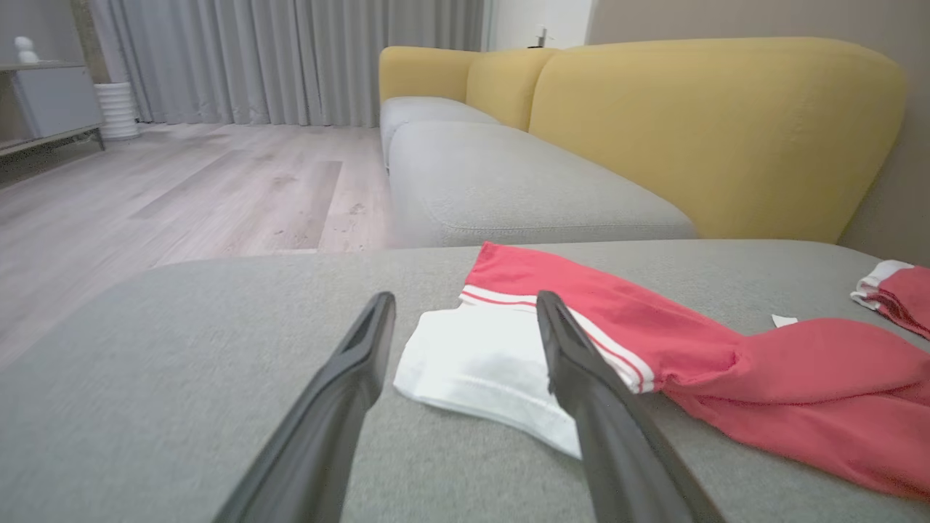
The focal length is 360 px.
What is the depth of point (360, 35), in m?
3.014
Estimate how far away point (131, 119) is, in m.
2.347
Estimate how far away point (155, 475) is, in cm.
17.4
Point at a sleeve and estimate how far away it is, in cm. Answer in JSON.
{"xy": [479, 363], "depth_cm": 21.6}
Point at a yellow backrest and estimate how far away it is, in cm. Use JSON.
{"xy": [712, 138], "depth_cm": 71.9}
